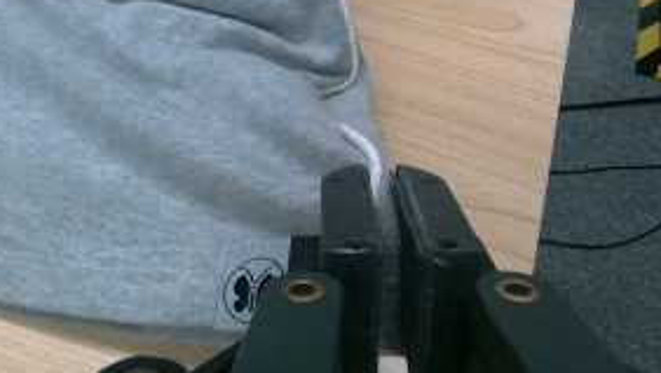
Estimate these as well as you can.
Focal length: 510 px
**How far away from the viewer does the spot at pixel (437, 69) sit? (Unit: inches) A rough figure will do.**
About 8 inches.

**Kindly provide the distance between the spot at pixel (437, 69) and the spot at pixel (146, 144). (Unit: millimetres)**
About 115 millimetres.

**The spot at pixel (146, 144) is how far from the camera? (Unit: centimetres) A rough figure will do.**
About 16 centimetres.

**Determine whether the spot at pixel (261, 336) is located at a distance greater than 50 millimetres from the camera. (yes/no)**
Yes.

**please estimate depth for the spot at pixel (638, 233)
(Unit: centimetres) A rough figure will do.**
About 91 centimetres.

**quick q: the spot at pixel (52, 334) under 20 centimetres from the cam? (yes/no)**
Yes.

